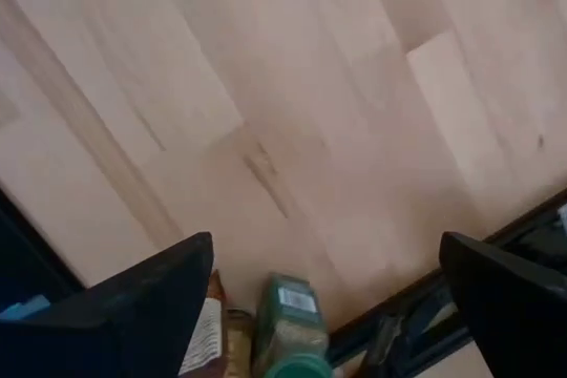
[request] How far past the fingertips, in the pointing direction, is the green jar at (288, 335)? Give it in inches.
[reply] 3.2 inches
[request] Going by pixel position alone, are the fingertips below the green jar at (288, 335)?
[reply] no
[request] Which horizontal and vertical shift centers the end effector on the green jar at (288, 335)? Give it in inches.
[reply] left 0.7 inches, down 4.4 inches
